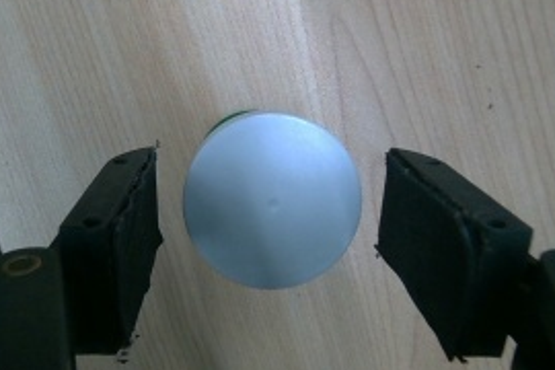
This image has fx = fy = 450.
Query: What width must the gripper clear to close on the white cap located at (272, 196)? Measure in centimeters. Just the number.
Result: 3.9
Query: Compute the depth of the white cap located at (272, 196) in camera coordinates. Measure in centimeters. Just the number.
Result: 9.8
